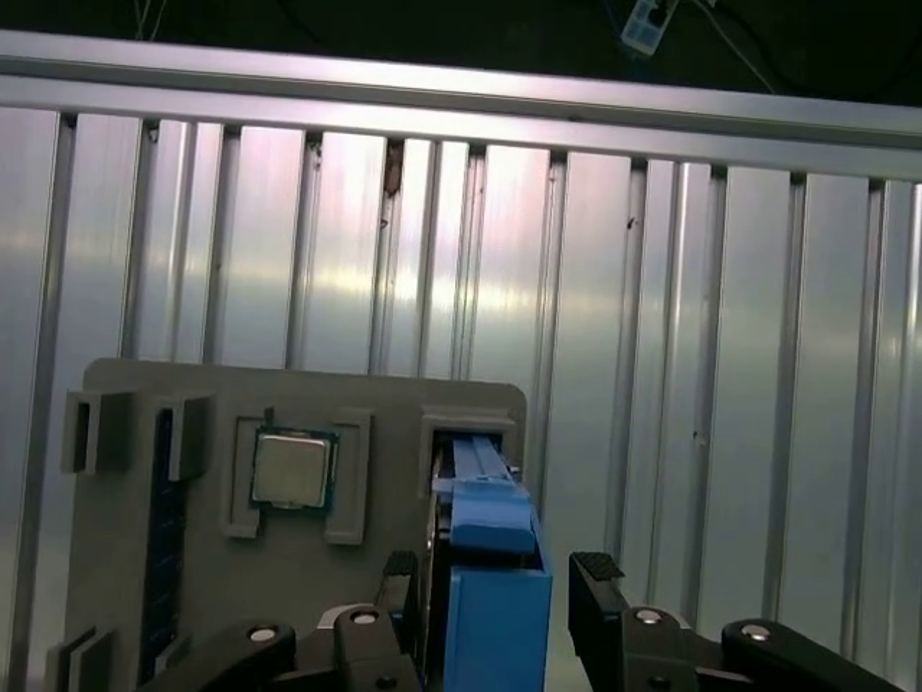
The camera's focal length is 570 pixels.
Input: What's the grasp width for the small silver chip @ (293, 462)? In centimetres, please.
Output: 3.2 centimetres.
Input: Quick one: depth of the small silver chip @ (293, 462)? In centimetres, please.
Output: 25.2 centimetres.
